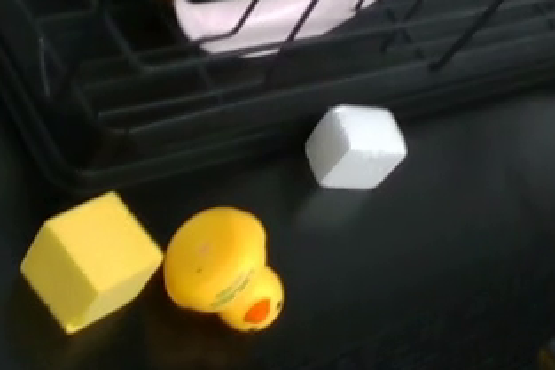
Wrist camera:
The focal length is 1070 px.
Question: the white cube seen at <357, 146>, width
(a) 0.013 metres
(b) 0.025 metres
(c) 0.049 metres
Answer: c

